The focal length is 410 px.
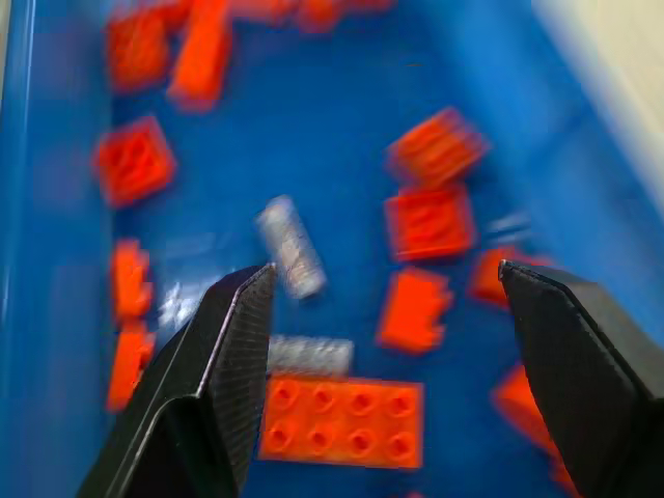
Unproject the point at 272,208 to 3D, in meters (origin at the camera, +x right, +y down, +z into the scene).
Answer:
(-0.025, -0.019, 0.186)

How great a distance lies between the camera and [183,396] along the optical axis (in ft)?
0.19

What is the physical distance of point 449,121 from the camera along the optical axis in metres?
0.20

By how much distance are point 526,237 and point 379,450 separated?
109 millimetres

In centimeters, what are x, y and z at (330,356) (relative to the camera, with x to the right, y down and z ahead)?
(0.1, 4.1, 15.6)

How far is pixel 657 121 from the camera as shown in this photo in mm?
211

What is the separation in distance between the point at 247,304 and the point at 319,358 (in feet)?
0.28

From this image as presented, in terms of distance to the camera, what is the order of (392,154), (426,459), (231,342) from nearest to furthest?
1. (231,342)
2. (426,459)
3. (392,154)

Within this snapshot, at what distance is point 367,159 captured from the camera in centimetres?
19.8

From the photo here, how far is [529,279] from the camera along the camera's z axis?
8.7cm

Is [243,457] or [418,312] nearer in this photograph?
[243,457]

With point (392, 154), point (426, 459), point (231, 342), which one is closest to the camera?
point (231, 342)

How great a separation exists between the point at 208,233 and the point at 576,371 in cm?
15.2

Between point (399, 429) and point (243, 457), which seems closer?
point (243, 457)

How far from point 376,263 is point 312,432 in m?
0.07

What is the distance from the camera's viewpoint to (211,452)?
6.5cm

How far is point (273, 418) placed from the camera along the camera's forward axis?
5.71 inches

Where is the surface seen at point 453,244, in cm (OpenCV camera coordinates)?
(5.4, -0.2, 17.3)

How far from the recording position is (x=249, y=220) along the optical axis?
0.19 meters

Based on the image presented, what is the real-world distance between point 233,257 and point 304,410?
72 mm

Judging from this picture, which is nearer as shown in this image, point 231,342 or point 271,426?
point 231,342

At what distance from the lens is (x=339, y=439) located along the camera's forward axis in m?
0.14

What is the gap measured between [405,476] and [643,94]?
0.23m
